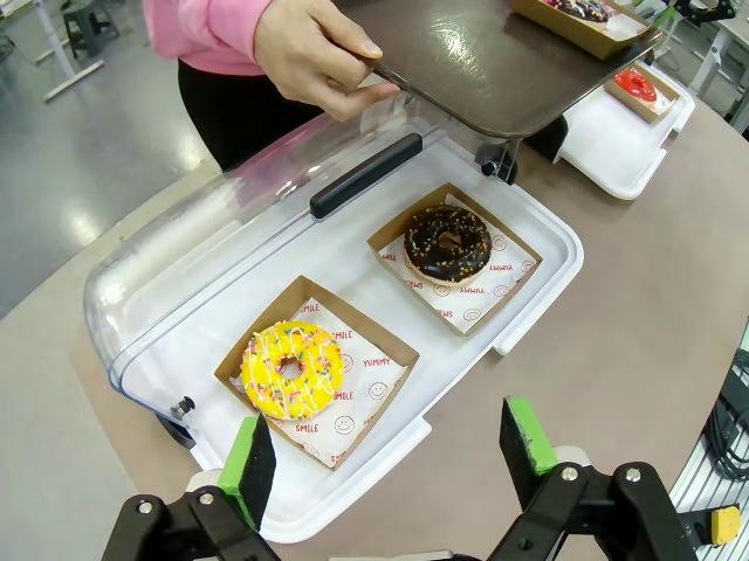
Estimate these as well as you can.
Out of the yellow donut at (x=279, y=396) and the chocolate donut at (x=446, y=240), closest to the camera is the yellow donut.
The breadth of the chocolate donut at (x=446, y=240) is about 9.1 centimetres.
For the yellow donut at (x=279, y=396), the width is 9.1 centimetres.
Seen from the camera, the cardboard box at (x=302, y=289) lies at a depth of 41.2 centimetres.
